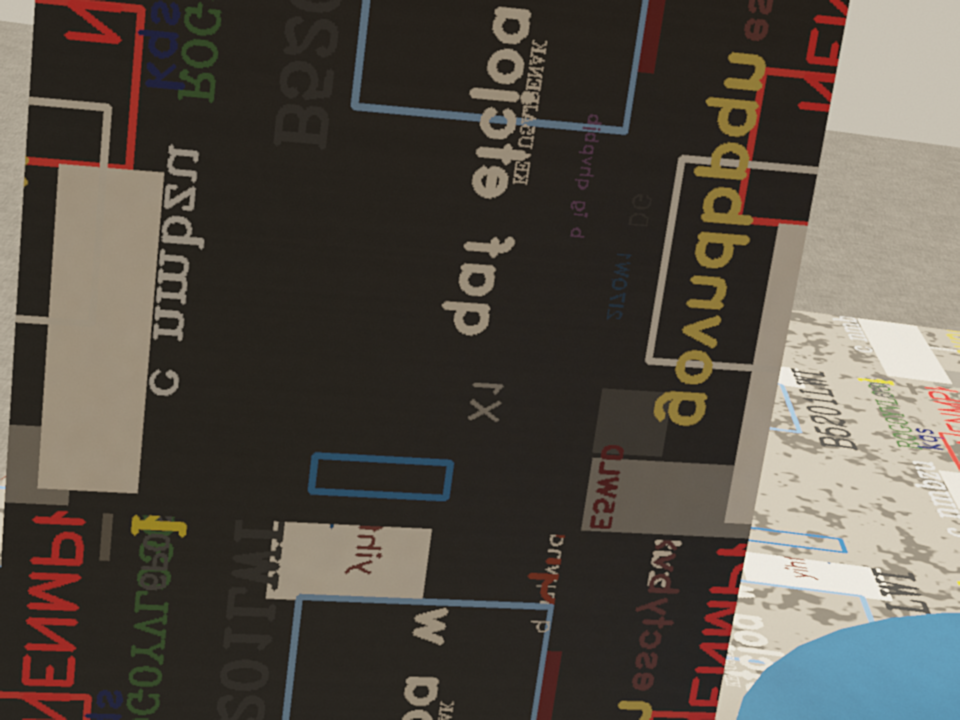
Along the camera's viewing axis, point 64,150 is 0.454 m out.
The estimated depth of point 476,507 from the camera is 0.502 m.
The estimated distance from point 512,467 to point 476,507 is 0.013 m.
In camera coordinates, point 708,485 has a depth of 0.511 m.
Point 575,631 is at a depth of 0.518 m.
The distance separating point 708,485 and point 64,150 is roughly 0.178 m.
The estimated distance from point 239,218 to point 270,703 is 0.126 m.
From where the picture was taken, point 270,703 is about 0.510 m away.
